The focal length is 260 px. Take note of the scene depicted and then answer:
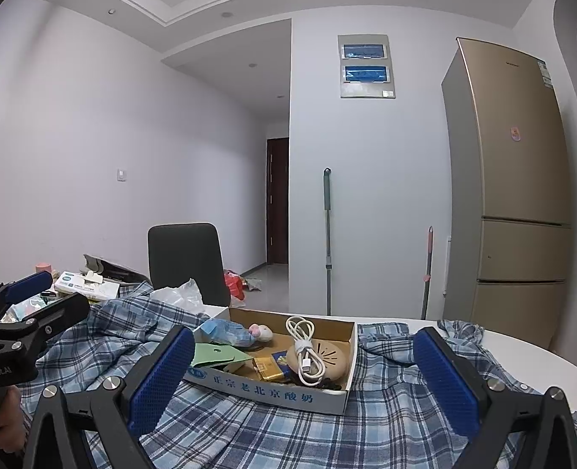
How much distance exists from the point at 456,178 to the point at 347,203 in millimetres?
633

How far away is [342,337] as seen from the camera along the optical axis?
41.2 centimetres

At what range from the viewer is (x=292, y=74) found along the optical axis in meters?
1.47

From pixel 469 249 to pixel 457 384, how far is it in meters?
1.15

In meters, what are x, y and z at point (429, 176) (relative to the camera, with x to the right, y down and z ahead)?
(0.782, -0.336, 1.280)

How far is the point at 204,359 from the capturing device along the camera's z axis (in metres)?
0.28

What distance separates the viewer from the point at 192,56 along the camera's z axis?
1.88 m

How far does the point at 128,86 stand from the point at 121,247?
4.277 feet

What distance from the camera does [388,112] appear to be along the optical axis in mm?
1320

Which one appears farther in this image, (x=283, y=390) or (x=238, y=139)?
(x=238, y=139)

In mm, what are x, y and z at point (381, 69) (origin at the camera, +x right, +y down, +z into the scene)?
(550, -1025, 1292)

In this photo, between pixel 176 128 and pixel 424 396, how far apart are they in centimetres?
267.2

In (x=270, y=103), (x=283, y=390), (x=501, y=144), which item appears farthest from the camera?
(x=270, y=103)

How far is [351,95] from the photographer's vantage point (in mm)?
1376

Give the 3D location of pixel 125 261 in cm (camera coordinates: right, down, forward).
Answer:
(-127.8, 18.7, 174.5)

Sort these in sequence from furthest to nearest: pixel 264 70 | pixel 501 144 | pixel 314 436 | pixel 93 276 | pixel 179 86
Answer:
pixel 264 70, pixel 179 86, pixel 501 144, pixel 93 276, pixel 314 436

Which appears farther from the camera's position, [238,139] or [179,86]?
[238,139]

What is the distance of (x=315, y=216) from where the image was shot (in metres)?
1.50

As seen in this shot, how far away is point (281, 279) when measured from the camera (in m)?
3.59

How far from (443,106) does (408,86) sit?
23.5 cm

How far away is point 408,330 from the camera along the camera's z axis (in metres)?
0.45

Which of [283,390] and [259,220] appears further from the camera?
[259,220]

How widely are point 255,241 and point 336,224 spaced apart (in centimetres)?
276.6
